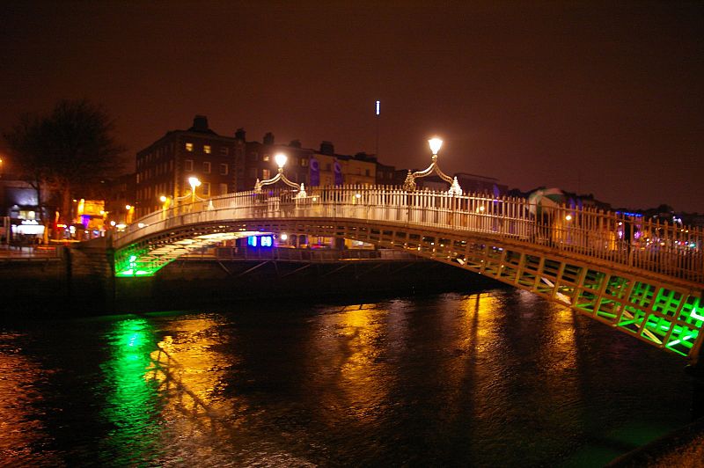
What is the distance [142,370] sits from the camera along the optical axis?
56.6 ft

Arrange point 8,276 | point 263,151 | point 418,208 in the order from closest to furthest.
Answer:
point 418,208 < point 8,276 < point 263,151

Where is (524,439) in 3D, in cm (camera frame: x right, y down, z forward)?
(369, 440, 1141)

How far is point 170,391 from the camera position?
1512 centimetres

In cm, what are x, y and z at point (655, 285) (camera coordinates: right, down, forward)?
(606, 103, 1065)

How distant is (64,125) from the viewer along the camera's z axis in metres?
41.7

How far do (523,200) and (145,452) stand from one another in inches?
410

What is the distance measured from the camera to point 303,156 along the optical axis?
216ft

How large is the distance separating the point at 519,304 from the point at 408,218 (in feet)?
70.1

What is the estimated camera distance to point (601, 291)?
11.3 meters

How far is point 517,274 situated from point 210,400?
862cm

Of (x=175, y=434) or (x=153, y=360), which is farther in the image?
(x=153, y=360)

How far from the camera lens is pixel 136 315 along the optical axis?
28.4m

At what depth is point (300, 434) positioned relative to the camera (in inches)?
469

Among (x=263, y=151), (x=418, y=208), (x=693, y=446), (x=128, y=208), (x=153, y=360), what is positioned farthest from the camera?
(x=128, y=208)

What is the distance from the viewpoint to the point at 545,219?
42.4 feet

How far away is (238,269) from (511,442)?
25.3 m

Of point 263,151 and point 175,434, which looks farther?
point 263,151

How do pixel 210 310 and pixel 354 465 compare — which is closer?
pixel 354 465

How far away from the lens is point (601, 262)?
37.1ft

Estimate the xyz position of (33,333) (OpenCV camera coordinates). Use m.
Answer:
(-13.26, 4.16, 22.20)

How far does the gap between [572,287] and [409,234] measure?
5214 mm

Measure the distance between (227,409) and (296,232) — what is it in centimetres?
827
